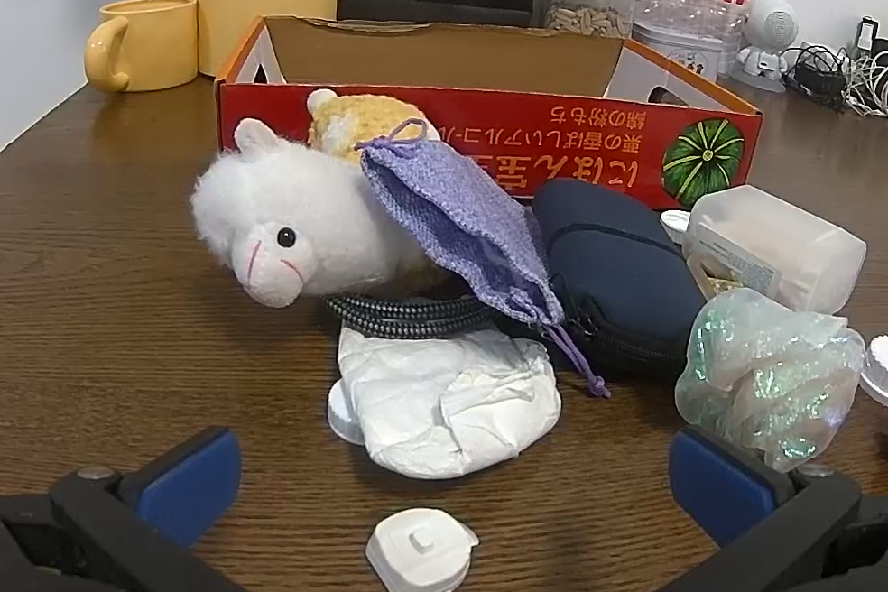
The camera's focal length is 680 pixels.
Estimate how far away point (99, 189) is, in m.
0.371
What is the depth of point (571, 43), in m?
0.570
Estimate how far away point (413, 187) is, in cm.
22.7
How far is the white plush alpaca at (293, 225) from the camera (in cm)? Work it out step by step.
Actual size: about 5.8 cm
Edges: (234, 272), (360, 172)
Size in pixels = sqrt((360 - 234)^2 + (272 - 172)^2) = 161 px
Distance from the camera = focal length * actual size / size in pixels = 680 * 5.8 / 161 = 24.5 cm
